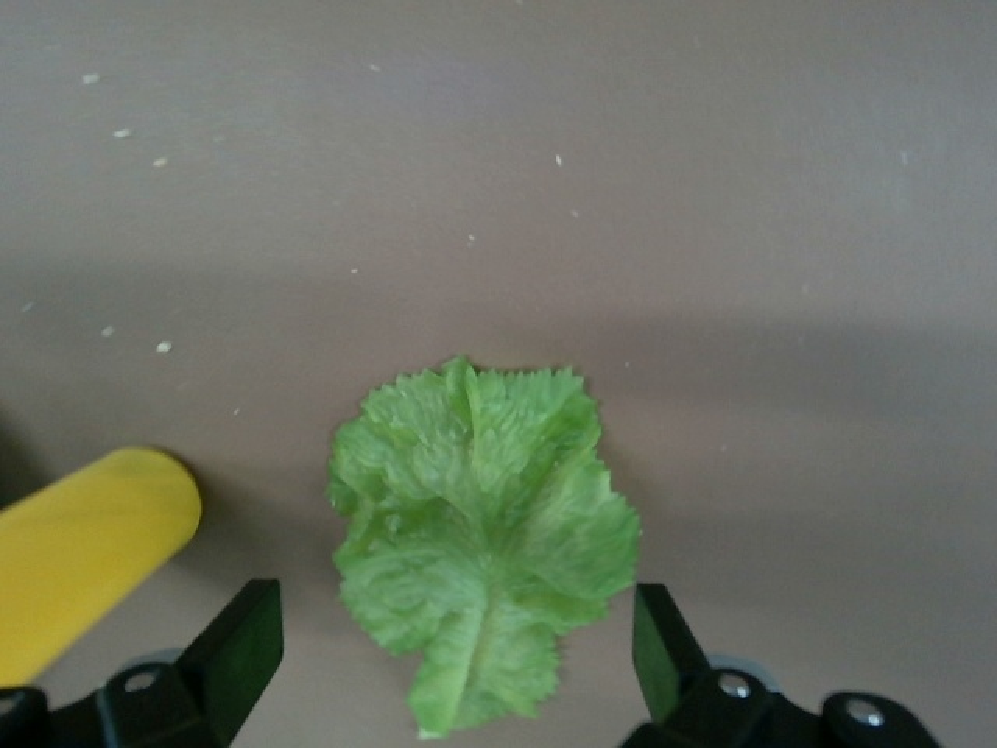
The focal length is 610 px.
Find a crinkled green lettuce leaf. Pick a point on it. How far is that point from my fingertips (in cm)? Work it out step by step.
Where the fingertips would meet: pixel (462, 596), depth ≈ 16.4 cm
Crinkled green lettuce leaf: pixel (489, 544), depth ≈ 22.7 cm
Ahead = object depth - fingertip depth = 22.7 - 16.4 = 6.3 cm
Right of the fingertips ≈ 0.6 cm
Down from the fingertips ≈ 0.3 cm
Straight-line distance = √(ahead² + right² + down²) = √(6.3² + 0.6² + 0.3²) = 6.3 cm
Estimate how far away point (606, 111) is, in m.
0.200
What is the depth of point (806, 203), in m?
0.203
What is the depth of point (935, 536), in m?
0.228
